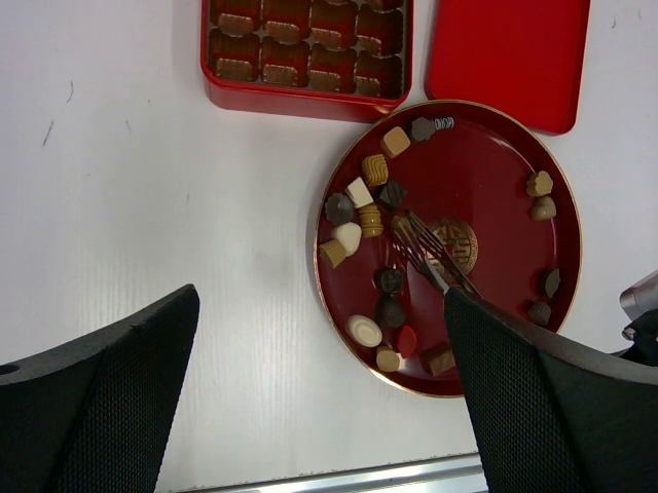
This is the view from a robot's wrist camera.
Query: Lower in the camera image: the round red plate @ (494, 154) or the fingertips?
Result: The fingertips are lower in the camera image.
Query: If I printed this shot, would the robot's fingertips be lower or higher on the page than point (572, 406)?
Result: In the shot, the robot's fingertips appear higher than point (572, 406).
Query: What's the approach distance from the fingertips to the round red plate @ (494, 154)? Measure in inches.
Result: The along-axis distance from the fingertips to the round red plate @ (494, 154) works out to 11.0 inches.
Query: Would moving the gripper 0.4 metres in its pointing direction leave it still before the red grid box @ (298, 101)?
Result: No
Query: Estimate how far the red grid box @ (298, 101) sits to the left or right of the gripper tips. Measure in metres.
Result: The left/right displacement of the red grid box @ (298, 101) relative to the tool tip is 0.022 metres to the left.
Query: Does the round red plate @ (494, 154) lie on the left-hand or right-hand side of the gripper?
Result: With the gripper as reference, the round red plate @ (494, 154) sits to the right.
